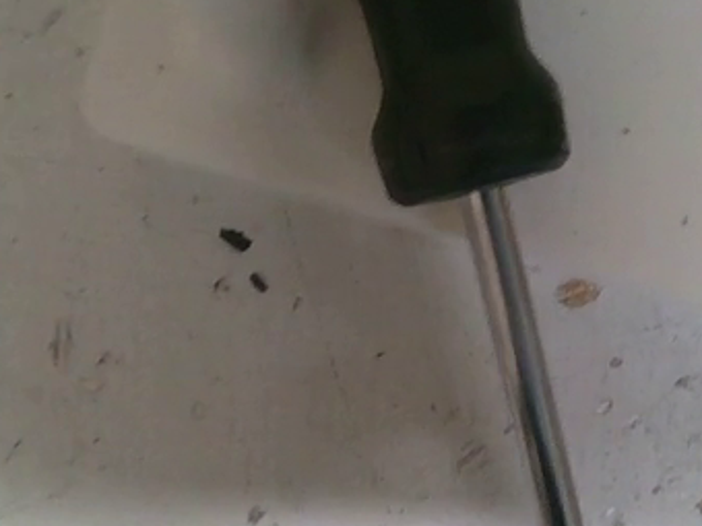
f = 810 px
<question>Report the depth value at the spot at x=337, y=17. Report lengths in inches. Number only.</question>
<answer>4.9</answer>
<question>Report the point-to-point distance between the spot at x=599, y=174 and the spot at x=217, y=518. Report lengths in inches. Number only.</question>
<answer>3.1</answer>
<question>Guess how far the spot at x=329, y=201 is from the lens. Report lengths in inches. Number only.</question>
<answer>4.9</answer>
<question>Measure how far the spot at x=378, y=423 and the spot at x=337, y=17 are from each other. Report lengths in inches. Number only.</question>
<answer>2.4</answer>
